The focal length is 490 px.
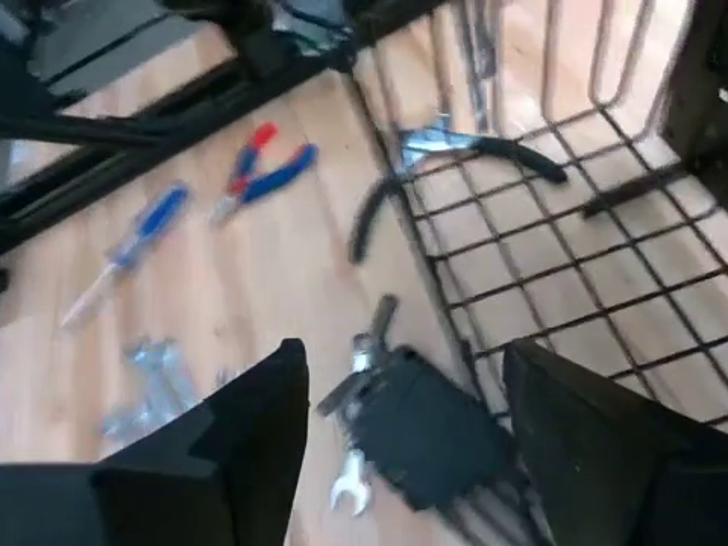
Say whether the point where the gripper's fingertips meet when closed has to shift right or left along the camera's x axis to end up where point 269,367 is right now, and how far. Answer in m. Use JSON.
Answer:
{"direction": "left", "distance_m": 0.027}

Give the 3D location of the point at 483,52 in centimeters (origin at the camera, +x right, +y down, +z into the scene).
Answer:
(10.1, -18.7, 41.6)

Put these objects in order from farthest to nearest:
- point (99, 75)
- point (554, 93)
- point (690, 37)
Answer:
point (99, 75) → point (554, 93) → point (690, 37)

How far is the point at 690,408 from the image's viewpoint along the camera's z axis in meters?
0.25

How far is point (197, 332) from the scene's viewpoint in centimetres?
38.8

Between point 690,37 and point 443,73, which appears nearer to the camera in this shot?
point 690,37

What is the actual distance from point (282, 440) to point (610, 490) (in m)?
0.05

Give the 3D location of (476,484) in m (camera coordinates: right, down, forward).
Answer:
(0.057, 0.107, 0.248)

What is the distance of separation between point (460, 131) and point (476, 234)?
3.73 inches

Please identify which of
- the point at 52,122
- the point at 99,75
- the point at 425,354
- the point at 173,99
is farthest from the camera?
the point at 99,75

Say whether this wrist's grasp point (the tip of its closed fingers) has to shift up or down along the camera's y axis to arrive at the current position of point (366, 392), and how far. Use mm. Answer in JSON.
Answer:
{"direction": "down", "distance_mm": 50}

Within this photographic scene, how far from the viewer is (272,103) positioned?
0.48 m

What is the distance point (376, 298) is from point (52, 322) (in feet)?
1.05

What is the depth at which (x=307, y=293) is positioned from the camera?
0.37 meters

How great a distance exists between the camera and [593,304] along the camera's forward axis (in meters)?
0.29

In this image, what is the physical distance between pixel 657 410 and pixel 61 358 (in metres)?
0.48

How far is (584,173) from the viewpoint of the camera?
33.1 cm

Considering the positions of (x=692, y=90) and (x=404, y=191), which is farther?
(x=404, y=191)

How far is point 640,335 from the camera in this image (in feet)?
0.91

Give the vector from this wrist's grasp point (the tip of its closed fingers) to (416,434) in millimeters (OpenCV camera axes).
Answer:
(18, 68, 155)

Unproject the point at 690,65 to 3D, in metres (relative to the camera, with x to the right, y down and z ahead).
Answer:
(0.164, -0.104, 0.245)

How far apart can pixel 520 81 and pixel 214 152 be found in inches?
11.37

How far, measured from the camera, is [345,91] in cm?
45.5

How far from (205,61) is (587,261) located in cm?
47.3

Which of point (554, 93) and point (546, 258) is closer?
point (546, 258)

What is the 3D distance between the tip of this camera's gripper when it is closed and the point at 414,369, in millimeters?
176

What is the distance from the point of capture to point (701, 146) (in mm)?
264
